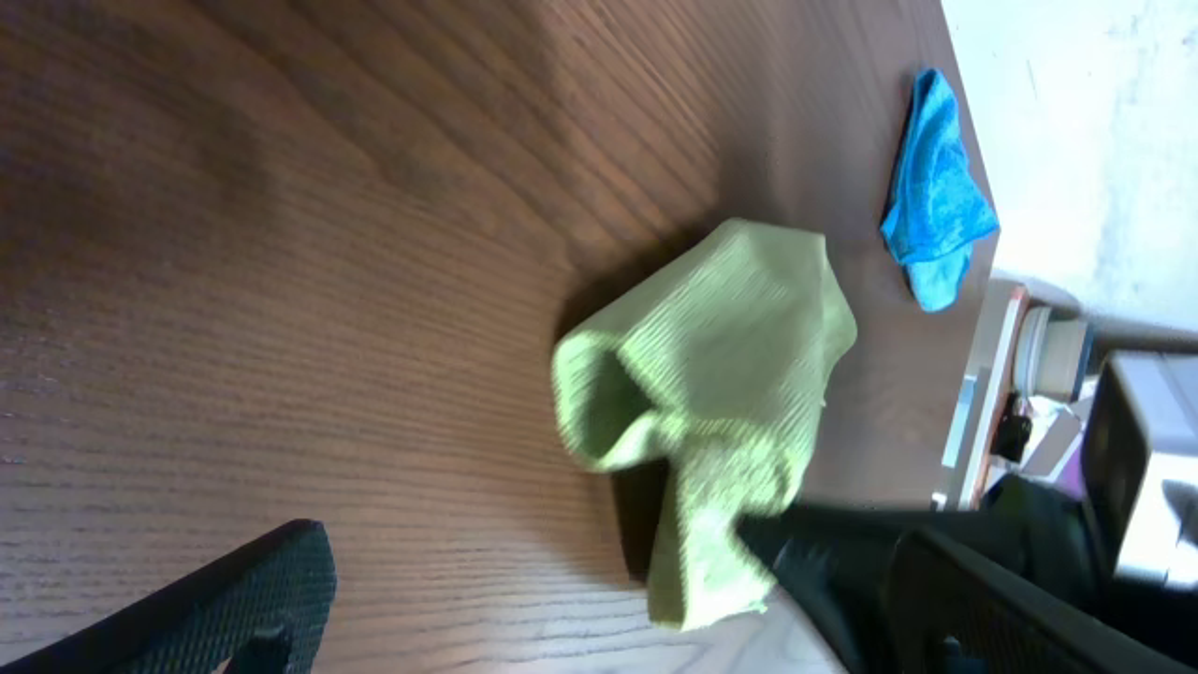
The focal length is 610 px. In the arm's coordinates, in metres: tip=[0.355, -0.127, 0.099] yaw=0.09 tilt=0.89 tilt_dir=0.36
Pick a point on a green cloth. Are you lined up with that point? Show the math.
Green cloth: pixel (693, 367)
Spot straight below the gripper: (287, 396)
Offset right in the picture ≈ 0.121 m
Offset up in the picture ≈ -0.008 m (as if seen from straight overhead; perspective puts the point's pixel above the landing spot)
Picture right, in the arm's axes = (cos(yaw), sin(yaw)) = (cos(0.09), sin(0.09)) = (0.996, 0.090)
Picture up, in the arm's axes = (-sin(yaw), cos(yaw)) = (-0.090, 0.996)
Move = offset right × picture right + offset up × picture up = 0.121 × (0.996, 0.090) + (-0.008) × (-0.090, 0.996) = (0.121, 0.003) m
Goal = tip + move = (0.355, -0.127) + (0.121, 0.003) = (0.476, -0.124) m
Length of the move = √(0.121² + 0.003²) = 0.121 m
Lined up (within 0.02 m)? 0.121 ≥ 0.02, so no
